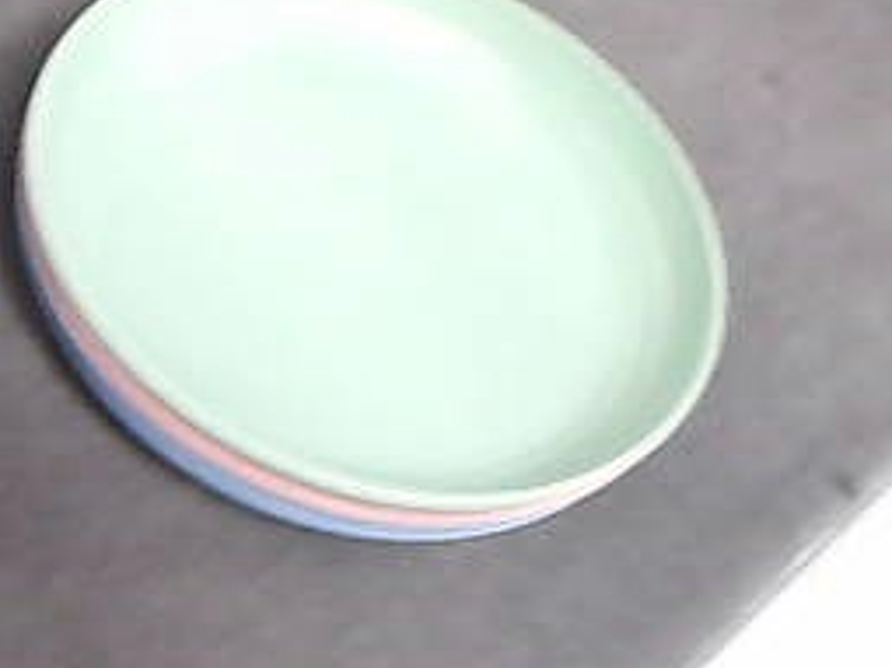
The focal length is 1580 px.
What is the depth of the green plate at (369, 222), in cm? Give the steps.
Actual size ≈ 20.8 cm
Edges: (47, 60), (701, 387)
Apparent size = sqrt((701 - 47)^2 + (387 - 60)^2) = 731 px
Depth = focal length * actual size / apparent size = 1580 * 20.8 / 731 = 45.0 cm
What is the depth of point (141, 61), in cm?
47.7
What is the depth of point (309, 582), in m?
0.415
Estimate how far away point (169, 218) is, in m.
0.456
